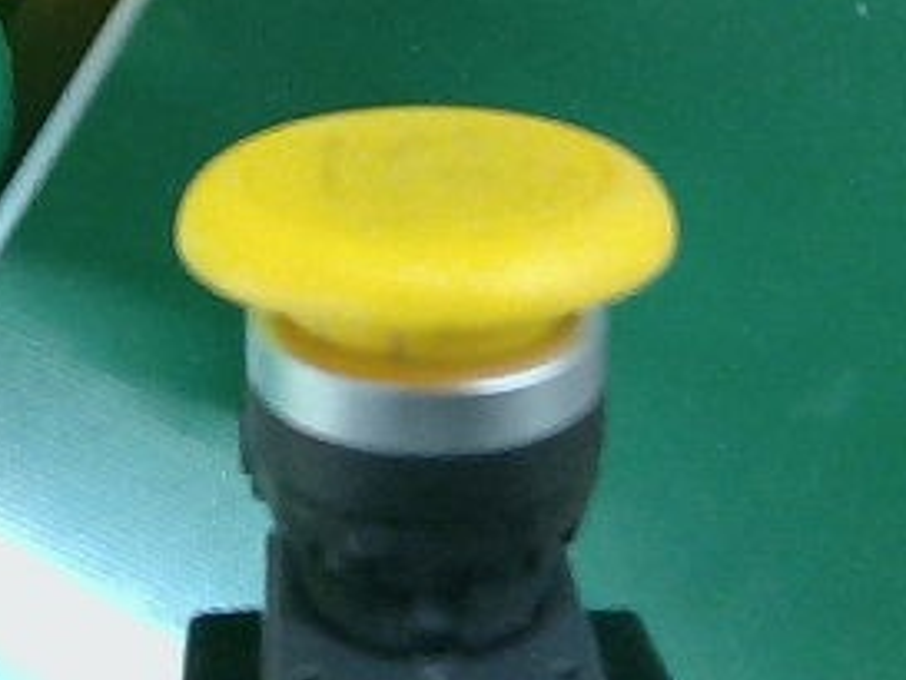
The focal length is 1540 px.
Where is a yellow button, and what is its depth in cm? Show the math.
Pixel: (429, 237)
Edges: (177, 237), (675, 237)
Span in pixels = 675 - 177 = 498 px
Physical span ≈ 4.3 cm
Distance = focal length · physical span / span in pixels = 1540 · 4.3 / 498 = 13.3 cm
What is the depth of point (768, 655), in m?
0.207
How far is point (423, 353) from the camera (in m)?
0.125
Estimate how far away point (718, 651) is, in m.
0.206
